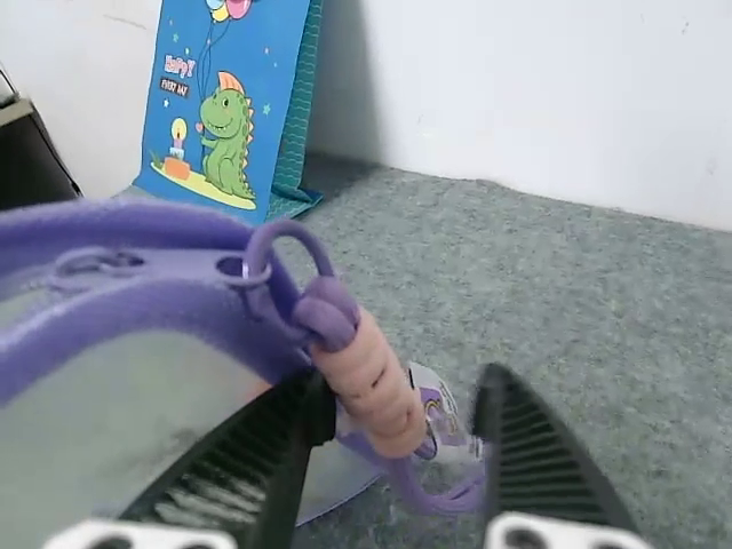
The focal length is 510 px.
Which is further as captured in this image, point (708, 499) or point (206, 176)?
point (206, 176)

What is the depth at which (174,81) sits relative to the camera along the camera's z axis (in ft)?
1.592

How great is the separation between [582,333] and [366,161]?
0.293m

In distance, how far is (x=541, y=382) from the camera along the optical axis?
0.285 m

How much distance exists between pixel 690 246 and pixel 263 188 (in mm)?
320

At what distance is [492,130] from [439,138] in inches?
2.05

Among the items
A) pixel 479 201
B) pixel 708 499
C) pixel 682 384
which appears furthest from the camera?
pixel 479 201

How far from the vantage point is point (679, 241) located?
35.2 cm

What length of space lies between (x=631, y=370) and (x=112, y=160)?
0.870 m

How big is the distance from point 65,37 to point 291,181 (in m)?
0.533

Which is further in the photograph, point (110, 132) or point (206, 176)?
point (110, 132)

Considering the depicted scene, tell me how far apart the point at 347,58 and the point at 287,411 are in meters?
0.419

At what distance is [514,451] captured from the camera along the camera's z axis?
0.305 ft

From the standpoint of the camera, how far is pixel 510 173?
432 millimetres

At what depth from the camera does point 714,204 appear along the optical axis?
1.156 feet

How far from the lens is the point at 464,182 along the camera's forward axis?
0.456m

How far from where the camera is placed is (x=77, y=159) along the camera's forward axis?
0.970m

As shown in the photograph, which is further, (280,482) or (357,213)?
(357,213)

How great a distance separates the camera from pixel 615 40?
32.8cm

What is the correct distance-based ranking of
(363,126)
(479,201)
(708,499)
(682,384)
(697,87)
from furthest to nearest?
(363,126) > (479,201) > (697,87) > (682,384) > (708,499)

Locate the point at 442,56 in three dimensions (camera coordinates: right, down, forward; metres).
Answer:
(0.051, -0.171, 0.405)

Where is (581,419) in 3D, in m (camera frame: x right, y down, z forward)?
(0.104, 0.074, 0.264)

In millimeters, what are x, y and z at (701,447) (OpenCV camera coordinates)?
(153, 81, 243)
